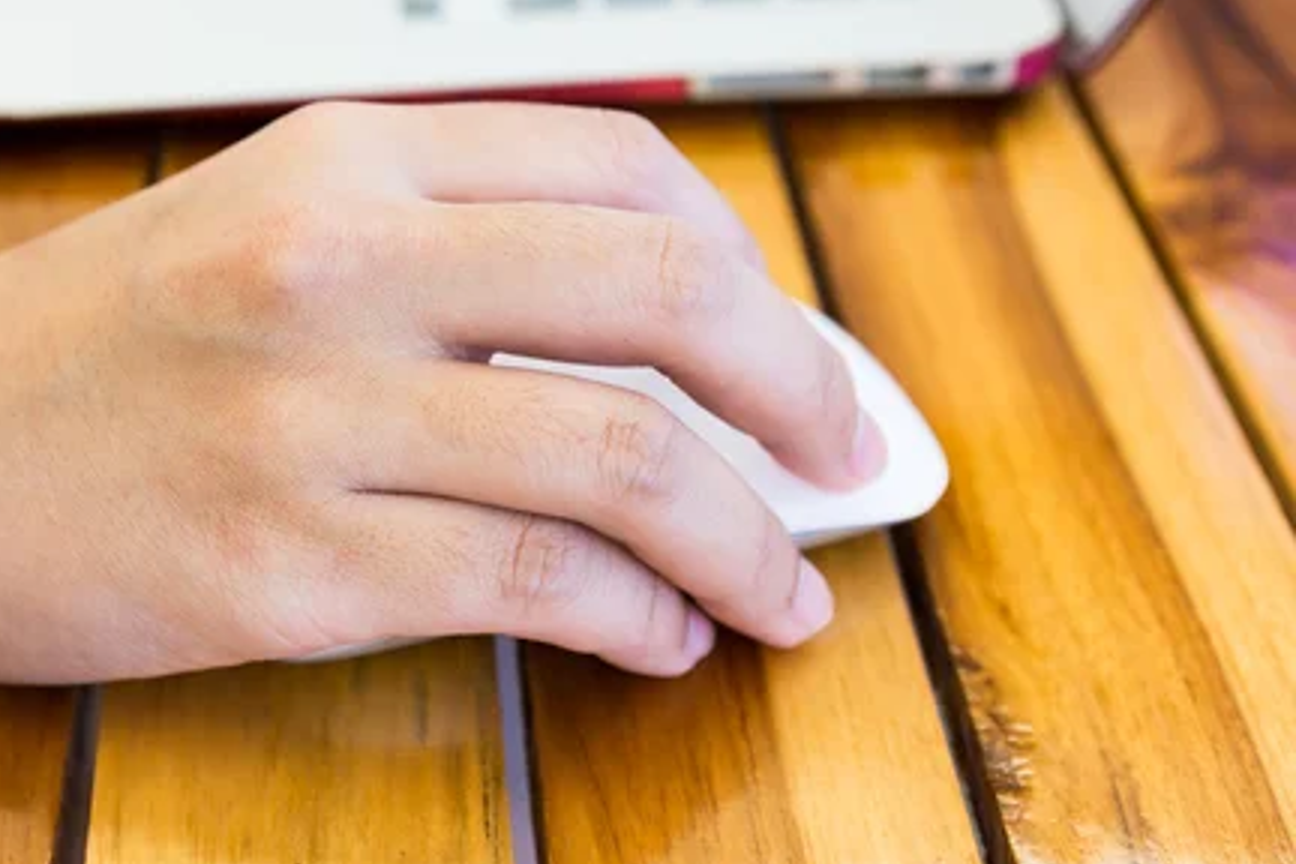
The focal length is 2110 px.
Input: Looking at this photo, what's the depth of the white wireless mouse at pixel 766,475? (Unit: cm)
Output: about 33.3 cm
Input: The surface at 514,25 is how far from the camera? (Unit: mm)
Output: about 399 mm
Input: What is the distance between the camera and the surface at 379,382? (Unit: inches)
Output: about 12.4 in
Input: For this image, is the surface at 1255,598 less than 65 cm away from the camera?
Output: yep
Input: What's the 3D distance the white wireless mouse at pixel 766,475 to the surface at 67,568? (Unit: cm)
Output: about 11.0 cm
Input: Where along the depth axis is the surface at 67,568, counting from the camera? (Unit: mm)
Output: about 320 mm
